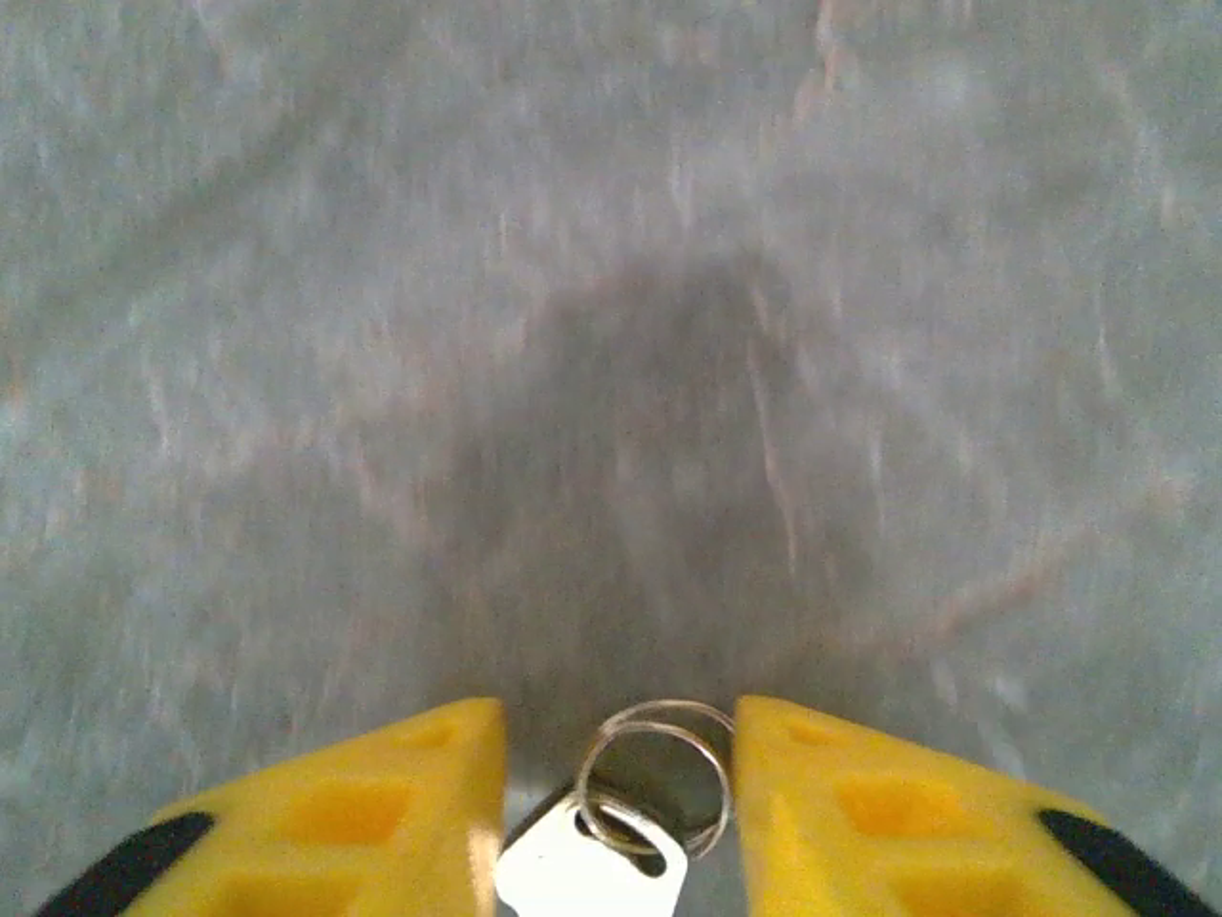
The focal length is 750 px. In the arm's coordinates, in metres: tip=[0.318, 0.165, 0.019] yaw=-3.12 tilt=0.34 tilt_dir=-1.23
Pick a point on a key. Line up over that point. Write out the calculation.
Key: at (573, 864)
Where the gripper would land: (624, 720)
Gap right in the image ≈ -0.006 m
Gap up in the image ≈ -0.021 m
Image right, in the arm's axes = (cos(yaw), sin(yaw)) = (cos(-3.12), sin(-3.12)) = (-1.000, -0.022)
Image up, in the arm's axes = (-sin(yaw), cos(yaw)) = (0.022, -1.000)
Move = gap right · image right + gap up · image up = -0.006 · (-1.000, -0.022) + (-0.021) · (0.022, -1.000) = (0.006, 0.021) m
Goal = tip + move = (0.318, 0.165) + (0.006, 0.021) = (0.324, 0.186) m
Length of the move = √(0.006² + 0.021²) = 0.022 m
Lined up before moving (within 0.02 m)? 0.022 ≥ 0.02, so no
